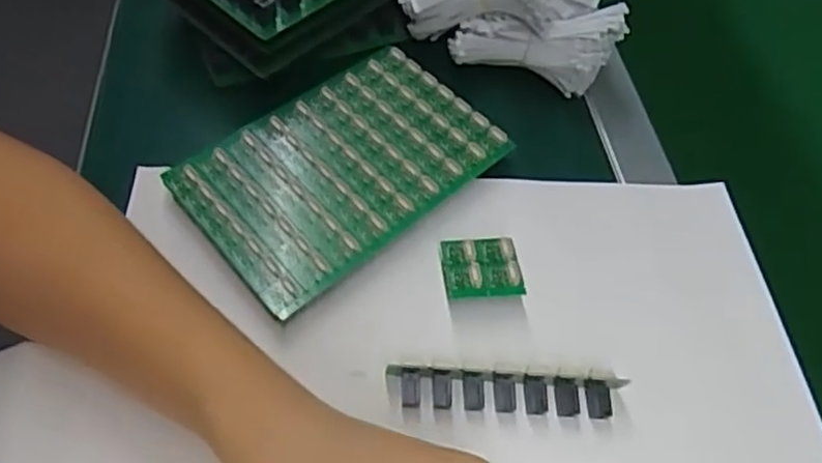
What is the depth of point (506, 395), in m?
0.342
